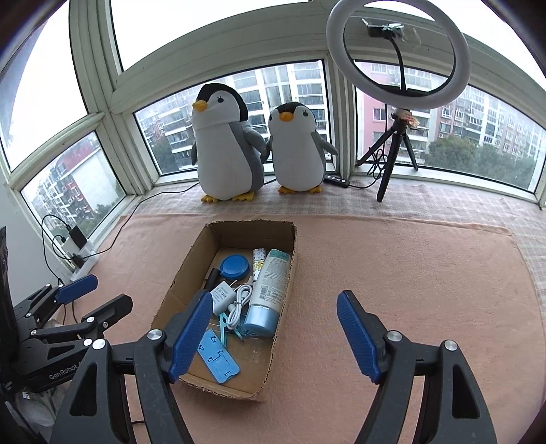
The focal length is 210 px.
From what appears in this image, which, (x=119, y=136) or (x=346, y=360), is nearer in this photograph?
(x=346, y=360)

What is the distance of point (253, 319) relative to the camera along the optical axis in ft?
0.798

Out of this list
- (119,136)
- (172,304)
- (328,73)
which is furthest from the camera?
(119,136)

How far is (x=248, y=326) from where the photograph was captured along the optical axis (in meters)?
0.241

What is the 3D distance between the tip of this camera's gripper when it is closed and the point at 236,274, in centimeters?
20.9

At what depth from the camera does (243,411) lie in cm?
19.7

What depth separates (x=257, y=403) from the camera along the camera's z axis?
20.3cm

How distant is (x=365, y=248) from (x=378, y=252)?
0.026 m

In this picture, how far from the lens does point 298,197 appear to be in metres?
0.485

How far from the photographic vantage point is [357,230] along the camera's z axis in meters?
0.379

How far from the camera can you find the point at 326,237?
380 millimetres

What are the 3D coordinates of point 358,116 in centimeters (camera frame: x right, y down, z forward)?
(20.9, -29.8, 43.0)

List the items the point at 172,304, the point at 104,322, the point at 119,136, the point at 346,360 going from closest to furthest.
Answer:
the point at 104,322 → the point at 346,360 → the point at 172,304 → the point at 119,136

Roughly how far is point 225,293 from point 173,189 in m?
0.505

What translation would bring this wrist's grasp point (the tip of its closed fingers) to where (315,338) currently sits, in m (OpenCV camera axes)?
(0.054, 0.099, 0.127)

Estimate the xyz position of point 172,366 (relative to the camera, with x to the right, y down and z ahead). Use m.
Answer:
(-0.038, 0.048, 0.062)

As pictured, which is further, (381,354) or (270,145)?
(270,145)

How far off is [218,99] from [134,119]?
408mm

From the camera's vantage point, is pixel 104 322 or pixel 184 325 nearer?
pixel 184 325

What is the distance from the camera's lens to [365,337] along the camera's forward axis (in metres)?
0.073

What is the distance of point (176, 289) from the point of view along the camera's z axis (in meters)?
0.288

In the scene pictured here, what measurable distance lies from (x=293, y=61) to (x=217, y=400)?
64.6 centimetres

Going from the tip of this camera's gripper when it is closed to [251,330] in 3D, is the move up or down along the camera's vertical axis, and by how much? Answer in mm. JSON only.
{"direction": "down", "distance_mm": 81}

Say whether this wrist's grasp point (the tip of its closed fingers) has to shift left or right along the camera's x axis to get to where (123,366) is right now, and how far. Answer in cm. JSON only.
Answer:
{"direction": "left", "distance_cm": 6.3}

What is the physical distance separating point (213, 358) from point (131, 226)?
0.500 metres

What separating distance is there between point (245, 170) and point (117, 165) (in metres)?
0.523

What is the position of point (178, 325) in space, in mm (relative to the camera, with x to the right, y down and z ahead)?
(-42, 39, 80)
